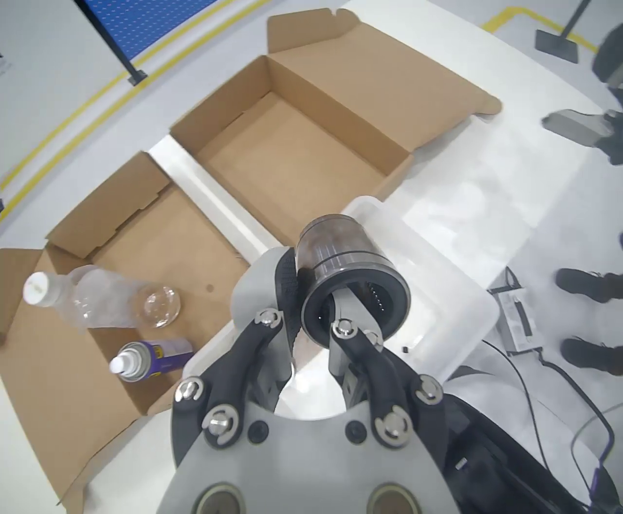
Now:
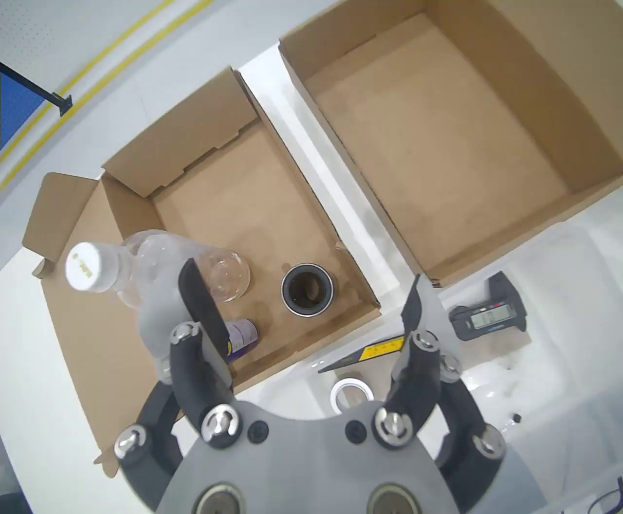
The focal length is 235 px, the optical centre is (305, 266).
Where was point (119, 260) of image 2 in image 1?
[61, 285]
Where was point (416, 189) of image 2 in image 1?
[290, 207]
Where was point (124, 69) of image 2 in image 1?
[58, 164]
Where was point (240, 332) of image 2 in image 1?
[173, 345]
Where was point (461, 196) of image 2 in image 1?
[320, 204]
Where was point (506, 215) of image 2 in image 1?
hidden
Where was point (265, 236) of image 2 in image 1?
[187, 266]
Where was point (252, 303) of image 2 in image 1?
[184, 323]
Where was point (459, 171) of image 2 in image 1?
[315, 188]
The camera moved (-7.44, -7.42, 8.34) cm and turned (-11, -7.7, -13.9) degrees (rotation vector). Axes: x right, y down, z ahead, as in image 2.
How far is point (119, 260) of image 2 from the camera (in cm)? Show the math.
Match in image 1: (61, 285)
Lens distortion: too large to triangulate
Estimated depth ≈ 14.1 cm
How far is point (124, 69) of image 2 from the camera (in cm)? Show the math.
Match in image 1: (58, 164)
Lens distortion: too large to triangulate
Estimated depth ≈ 144.3 cm
